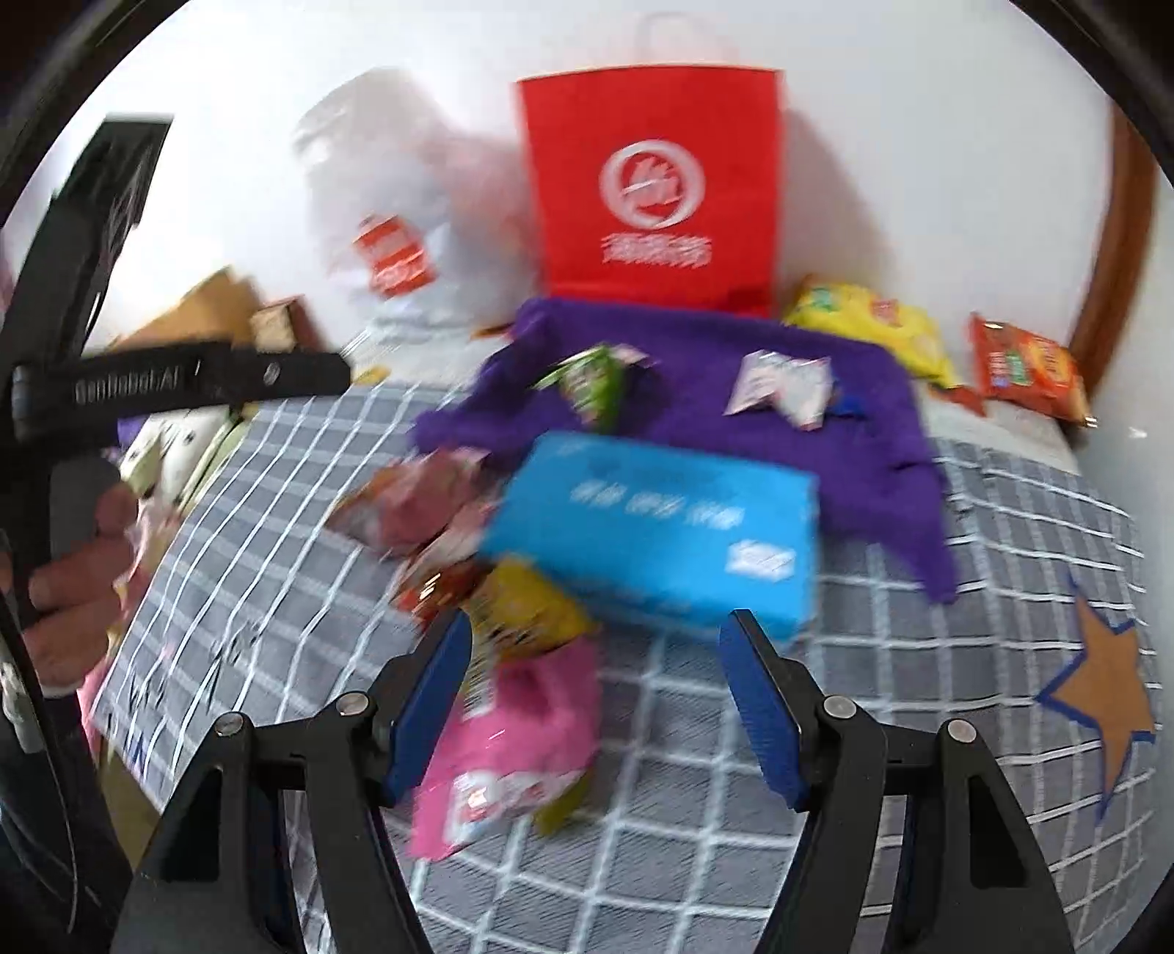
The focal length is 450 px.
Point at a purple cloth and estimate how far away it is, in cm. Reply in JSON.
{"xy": [866, 439], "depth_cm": 29.9}
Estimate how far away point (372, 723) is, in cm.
6.8
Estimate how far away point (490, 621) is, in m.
0.195
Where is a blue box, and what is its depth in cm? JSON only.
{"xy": [652, 529], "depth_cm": 20.5}
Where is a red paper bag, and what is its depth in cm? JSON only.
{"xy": [652, 183], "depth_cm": 32.2}
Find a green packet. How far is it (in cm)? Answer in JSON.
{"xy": [587, 378], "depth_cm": 30.6}
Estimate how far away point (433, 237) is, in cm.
36.9
